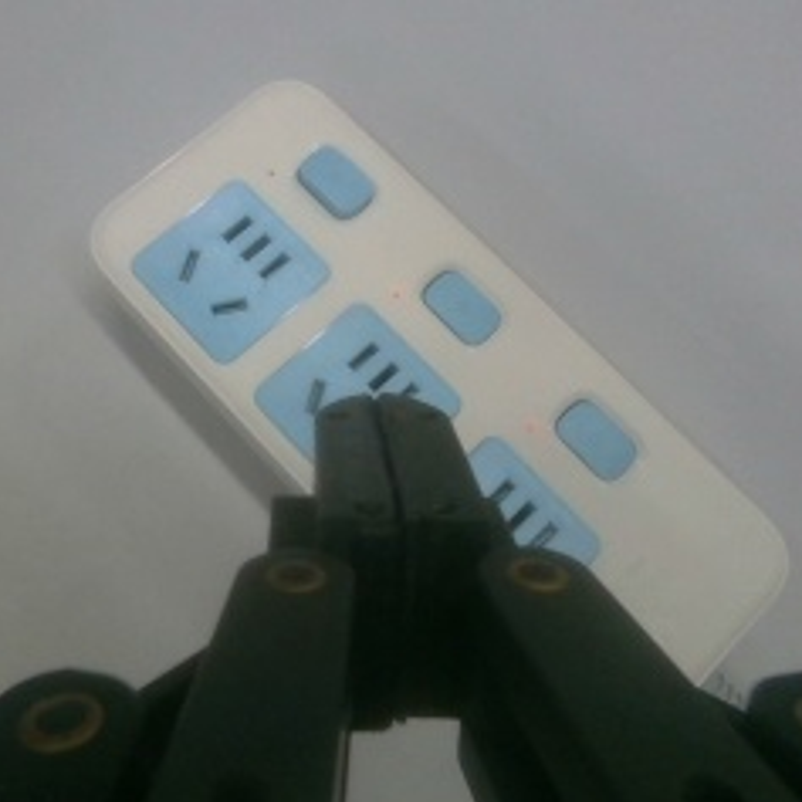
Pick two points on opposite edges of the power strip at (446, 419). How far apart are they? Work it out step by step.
Physical size ≈ 16.5 cm
Endpoints: (174, 155), (706, 671)
Size in the image = √((706 − 174)² + (671 − 155)²) = 741 px
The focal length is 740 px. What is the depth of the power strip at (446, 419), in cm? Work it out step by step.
Distance from the camera = focal length × physical size / size in the image = 740 × 16.5 / 741 = 16.5 cm
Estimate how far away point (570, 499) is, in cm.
16.0
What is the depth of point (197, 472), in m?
0.19
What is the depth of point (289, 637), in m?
0.06
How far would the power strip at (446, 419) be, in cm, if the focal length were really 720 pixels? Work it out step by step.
Distance from the camera = focal length × physical size / size in the image = 720 × 16.5 / 741 = 16.0 cm
